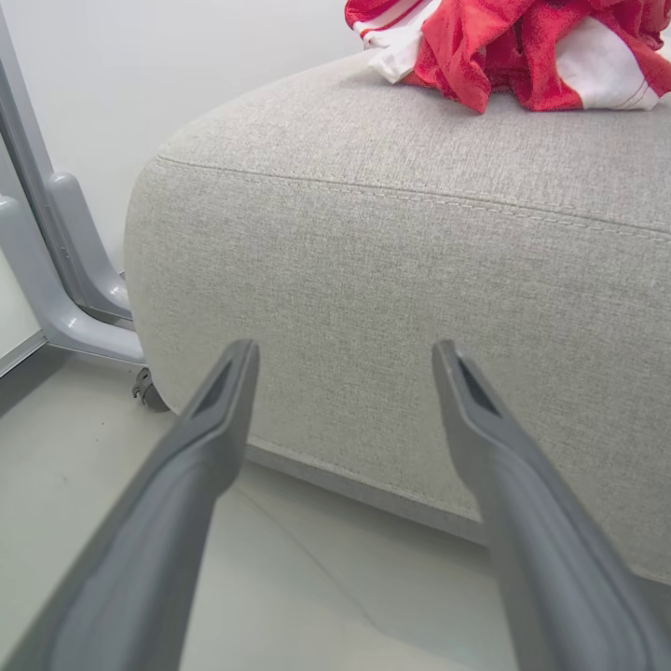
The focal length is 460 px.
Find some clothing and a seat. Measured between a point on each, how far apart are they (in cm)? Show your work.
Clothing: at (527, 46), depth ≈ 26.8 cm
Seat: at (508, 280), depth ≈ 22.7 cm
Difference across the image ≈ 14.6 cm
Depth difference = 26.8 − 22.7 = 4.1 cm
Straight-line distance = √(difference across the image² + depth difference²) = √(14.6² + 4.1²) = 15.2 cm
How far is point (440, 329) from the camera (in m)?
0.25
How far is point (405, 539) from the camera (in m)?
0.44
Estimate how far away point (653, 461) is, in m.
0.24
